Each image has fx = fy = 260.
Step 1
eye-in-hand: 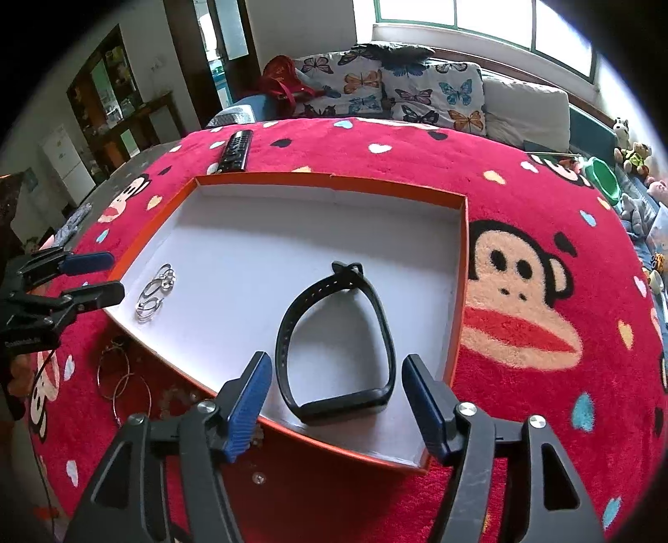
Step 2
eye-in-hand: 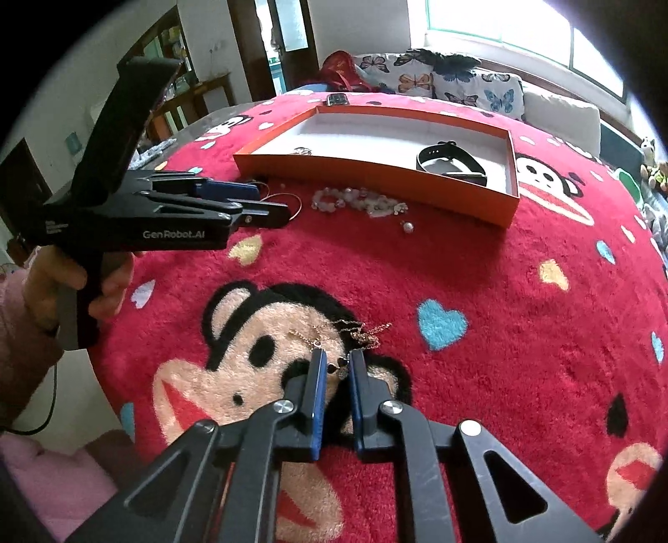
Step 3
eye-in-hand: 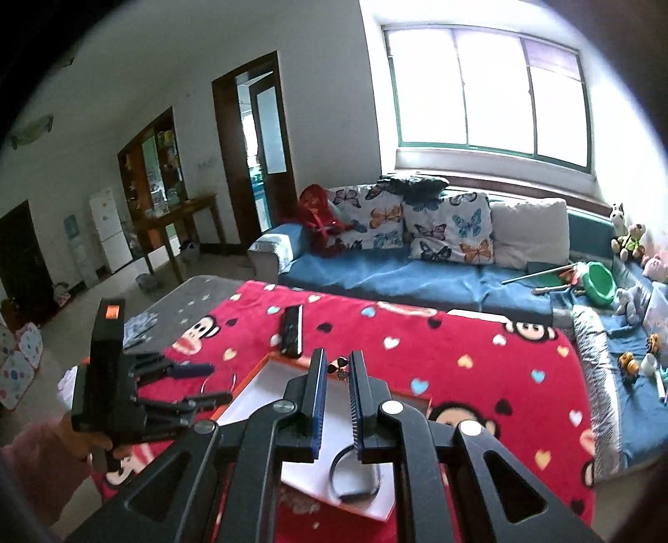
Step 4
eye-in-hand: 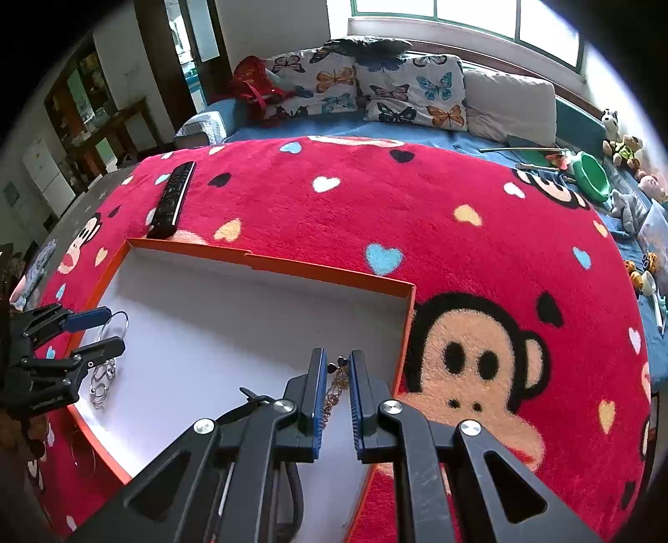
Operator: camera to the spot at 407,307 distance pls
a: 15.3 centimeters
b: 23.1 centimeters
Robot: a
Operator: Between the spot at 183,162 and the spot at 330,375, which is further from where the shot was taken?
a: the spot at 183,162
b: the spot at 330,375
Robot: a
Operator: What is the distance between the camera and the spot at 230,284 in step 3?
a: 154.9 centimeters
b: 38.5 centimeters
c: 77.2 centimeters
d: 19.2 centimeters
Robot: c
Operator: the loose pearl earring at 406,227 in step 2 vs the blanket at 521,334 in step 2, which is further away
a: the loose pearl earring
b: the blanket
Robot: a
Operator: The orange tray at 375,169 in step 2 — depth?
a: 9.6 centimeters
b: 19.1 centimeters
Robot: b
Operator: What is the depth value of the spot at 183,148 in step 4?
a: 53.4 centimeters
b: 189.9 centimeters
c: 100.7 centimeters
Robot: c
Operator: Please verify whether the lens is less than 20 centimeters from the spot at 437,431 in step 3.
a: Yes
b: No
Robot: a
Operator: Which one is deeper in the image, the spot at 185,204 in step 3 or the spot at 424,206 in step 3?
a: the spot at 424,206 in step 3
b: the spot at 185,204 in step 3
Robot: b
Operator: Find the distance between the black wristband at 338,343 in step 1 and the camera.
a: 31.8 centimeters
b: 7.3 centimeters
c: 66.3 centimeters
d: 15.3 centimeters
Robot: d
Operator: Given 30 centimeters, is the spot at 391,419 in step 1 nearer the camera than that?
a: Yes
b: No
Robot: a
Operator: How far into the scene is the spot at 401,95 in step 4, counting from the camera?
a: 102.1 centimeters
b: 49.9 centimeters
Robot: a
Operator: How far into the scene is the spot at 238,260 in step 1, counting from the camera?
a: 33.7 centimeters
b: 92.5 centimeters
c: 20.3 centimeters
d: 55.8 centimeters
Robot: c
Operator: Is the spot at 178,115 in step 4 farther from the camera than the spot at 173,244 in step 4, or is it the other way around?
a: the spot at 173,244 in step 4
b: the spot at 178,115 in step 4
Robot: b
